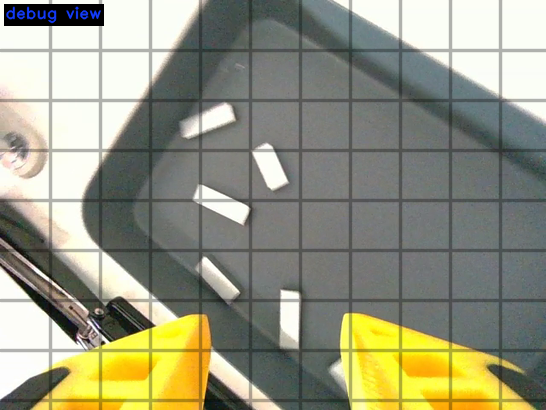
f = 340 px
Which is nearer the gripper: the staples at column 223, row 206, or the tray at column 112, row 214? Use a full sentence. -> Comparing distances from the fingertips to the staples at column 223, row 206 and to the tray at column 112, row 214, the shorter one belongs to the staples.
